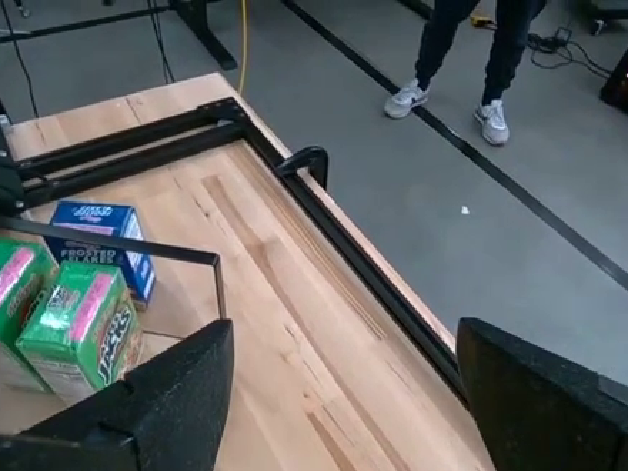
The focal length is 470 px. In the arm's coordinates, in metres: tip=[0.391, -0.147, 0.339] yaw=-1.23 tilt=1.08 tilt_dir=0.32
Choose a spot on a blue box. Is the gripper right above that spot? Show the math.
Blue box: pixel (103, 219)
Where the gripper would land: below the picture
Error right in the picture ≈ -0.188 m
Error up in the picture ≈ 0.246 m
Picture right, in the arm's axes = (cos(yaw), sin(yaw)) = (cos(-1.23), sin(-1.23)) = (0.334, -0.942)
Picture up, in the arm's axes = (-sin(yaw), cos(yaw)) = (0.942, 0.334)
Move = error right × picture right + error up × picture up = -0.188 × (0.334, -0.942) + 0.246 × (0.942, 0.334) = (0.169, 0.259) m
New position = tip + move = (0.391, -0.147) + (0.169, 0.259) = (0.560, 0.112) m
Distance to move = √(0.169² + 0.259²) = 0.309 m
Lined up (within 0.02 m)? 0.309 ≥ 0.02, so no
